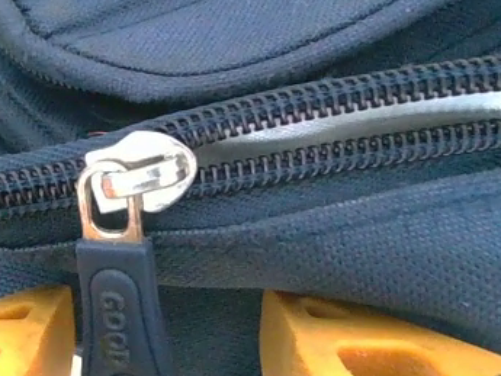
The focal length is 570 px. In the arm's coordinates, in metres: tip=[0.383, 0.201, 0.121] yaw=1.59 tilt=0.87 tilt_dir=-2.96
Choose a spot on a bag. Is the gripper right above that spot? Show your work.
Bag: pixel (296, 129)
Spot straight below the gripper: (170, 310)
Error right in the image ≈ 0.021 m
Error up in the image ≈ 0.023 m
Image right, in the arm's axes = (cos(yaw), sin(yaw)) = (cos(1.59), sin(1.59)) = (-0.019, 1.000)
Image up, in the arm's axes = (-sin(yaw), cos(yaw)) = (-1.000, -0.019)
Move = error right * image right + error up * image up = 0.021 * (-0.019, 1.000) + 0.023 * (-1.000, -0.019) = (-0.023, 0.021) m
New position = tip + move = (0.383, 0.201) + (-0.023, 0.021) = (0.360, 0.222) m
Distance to move = sqrt((-0.023)^2 + 0.021^2) = 0.031 m
Lined up (within 0.02 m)? 0.031 >= 0.02, so no
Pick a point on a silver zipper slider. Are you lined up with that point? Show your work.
Silver zipper slider: pixel (143, 173)
Spot straight below the gripper: (170, 310)
Error right in the image ≈ 0.001 m
Error up in the image ≈ 0.016 m
Image right, in the arm's axes = (cos(yaw), sin(yaw)) = (cos(1.59), sin(1.59)) = (-0.019, 1.000)
Image up, in the arm's axes = (-sin(yaw), cos(yaw)) = (-1.000, -0.019)
Move = error right * image right + error up * image up = 0.001 * (-0.019, 1.000) + 0.016 * (-1.000, -0.019) = (-0.016, 0.001) m
New position = tip + move = (0.383, 0.201) + (-0.016, 0.001) = (0.367, 0.202) m
Distance to move = sqrt((-0.016)^2 + 0.001^2) = 0.016 m
Lined up (within 0.02 m)? 0.016 < 0.02, so yes
